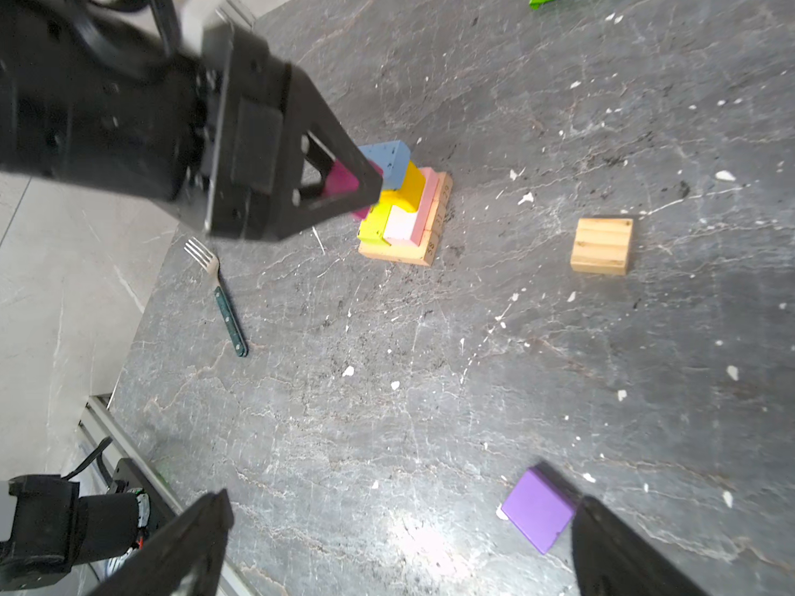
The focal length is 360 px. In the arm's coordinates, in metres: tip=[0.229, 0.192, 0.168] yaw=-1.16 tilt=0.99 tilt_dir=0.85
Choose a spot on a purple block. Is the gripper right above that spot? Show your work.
Purple block: pixel (535, 507)
Going straight down, the gripper lands at: (533, 484)
Gap right in the image: about -0.001 m
Gap up in the image: about -0.012 m
Image right, in the arm's axes = (cos(yaw), sin(yaw)) = (cos(-1.16), sin(-1.16)) = (0.399, -0.917)
Image up, in the arm's axes = (-sin(yaw), cos(yaw)) = (0.917, 0.399)
Move = gap right * image right + gap up * image up = -0.001 * (0.399, -0.917) + (-0.012) * (0.917, 0.399) = (-0.011, -0.004) m
New position = tip + move = (0.229, 0.192) + (-0.011, -0.004) = (0.218, 0.188) m
Distance to move = sqrt((-0.011)^2 + (-0.004)^2) = 0.012 m
Lined up (within 0.02 m)? 0.012 < 0.02, so yes
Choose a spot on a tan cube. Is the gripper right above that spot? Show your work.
Tan cube: pixel (599, 246)
Going straight down, the gripper lands at: (533, 484)
Gap right in the image: about 0.059 m
Gap up in the image: about 0.124 m
Image right, in the arm's axes = (cos(yaw), sin(yaw)) = (cos(-1.16), sin(-1.16)) = (0.399, -0.917)
Image up, in the arm's axes = (-sin(yaw), cos(yaw)) = (0.917, 0.399)
Move = gap right * image right + gap up * image up = 0.059 * (0.399, -0.917) + 0.124 * (0.917, 0.399) = (0.137, -0.005) m
New position = tip + move = (0.229, 0.192) + (0.137, -0.005) = (0.366, 0.187) m
Distance to move = sqrt(0.137^2 + (-0.005)^2) = 0.137 m
Lined up (within 0.02 m)? 0.137 >= 0.02, so no
